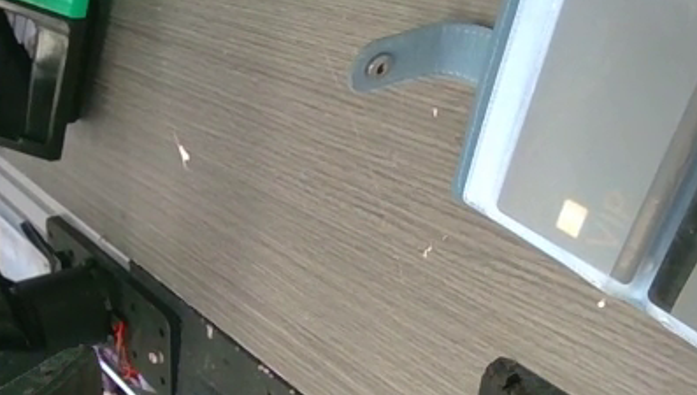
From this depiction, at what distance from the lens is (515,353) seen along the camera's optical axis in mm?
292

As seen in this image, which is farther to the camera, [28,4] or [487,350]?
[28,4]

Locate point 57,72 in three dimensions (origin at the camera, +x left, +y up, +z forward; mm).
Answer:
(194, 82, 503)

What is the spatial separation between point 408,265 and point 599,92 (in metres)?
0.120

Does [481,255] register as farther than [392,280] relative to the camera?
No

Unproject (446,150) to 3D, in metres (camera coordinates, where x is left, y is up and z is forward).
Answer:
(-0.037, 0.018, 0.299)

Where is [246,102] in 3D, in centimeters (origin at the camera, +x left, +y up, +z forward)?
(5.2, 4.7, 39.1)

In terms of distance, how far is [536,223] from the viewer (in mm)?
261

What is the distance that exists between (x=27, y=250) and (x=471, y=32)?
0.555 m

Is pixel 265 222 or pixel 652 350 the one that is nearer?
pixel 652 350

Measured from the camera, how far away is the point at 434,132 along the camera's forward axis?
301 mm

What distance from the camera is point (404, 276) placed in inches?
12.97

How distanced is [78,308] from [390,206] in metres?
0.296

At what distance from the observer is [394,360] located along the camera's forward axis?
0.344 m

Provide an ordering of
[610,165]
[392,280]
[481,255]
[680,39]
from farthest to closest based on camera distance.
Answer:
[392,280] > [481,255] > [610,165] > [680,39]

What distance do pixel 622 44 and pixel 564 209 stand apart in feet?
0.177

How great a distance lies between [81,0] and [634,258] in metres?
0.354

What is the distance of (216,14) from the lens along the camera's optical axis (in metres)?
0.395

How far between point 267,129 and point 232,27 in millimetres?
54

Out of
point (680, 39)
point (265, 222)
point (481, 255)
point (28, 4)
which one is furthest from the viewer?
point (28, 4)

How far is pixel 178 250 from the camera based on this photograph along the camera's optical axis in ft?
1.571

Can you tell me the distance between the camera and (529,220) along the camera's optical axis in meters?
0.262

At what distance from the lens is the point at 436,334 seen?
322 mm
